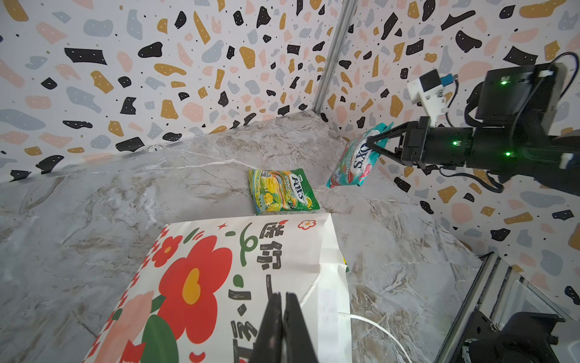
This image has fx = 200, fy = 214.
Straight-line distance, the teal-red packet near 351,166 to the spot at 521,184: 43.8 cm.
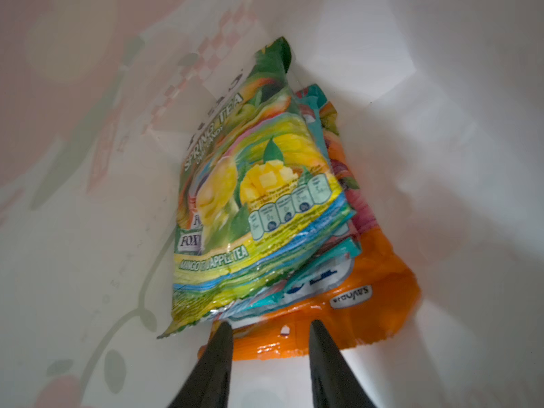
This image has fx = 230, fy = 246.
Straight-line distance, the spot at 505,290 to the spot at 486,357: 3.4 cm.
